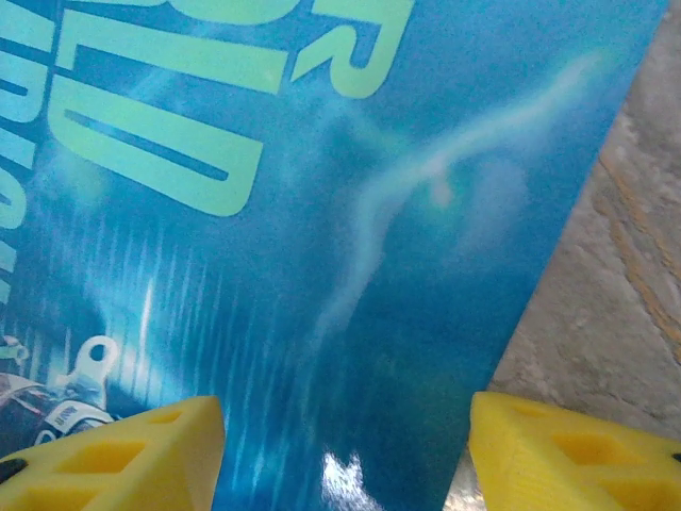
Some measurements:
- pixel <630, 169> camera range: 8.0 cm.
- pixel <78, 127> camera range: 14.6 cm.
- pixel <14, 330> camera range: 16.5 cm.
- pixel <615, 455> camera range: 6.7 cm.
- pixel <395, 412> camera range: 10.1 cm.
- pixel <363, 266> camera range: 10.2 cm.
